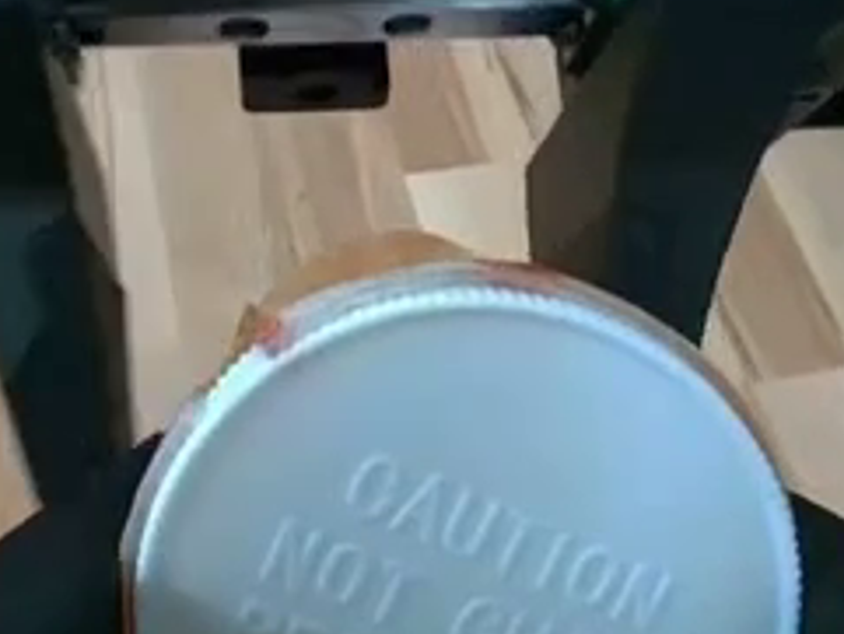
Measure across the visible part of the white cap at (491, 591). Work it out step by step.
Physical span ~ 4.5 cm
Opposite edges: (134, 591), (796, 591)
Span in the image = 796 - 134 = 662 px
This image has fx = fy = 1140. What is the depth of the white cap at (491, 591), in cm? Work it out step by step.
Depth = focal length * physical span / span in the image = 1140 * 4.5 / 662 = 7.7 cm
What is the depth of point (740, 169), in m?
0.128
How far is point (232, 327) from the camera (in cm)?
37.5
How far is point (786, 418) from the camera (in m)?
0.369
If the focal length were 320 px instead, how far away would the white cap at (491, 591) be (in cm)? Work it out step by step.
Depth = focal length * physical span / span in the image = 320 * 4.5 / 662 = 2.2 cm
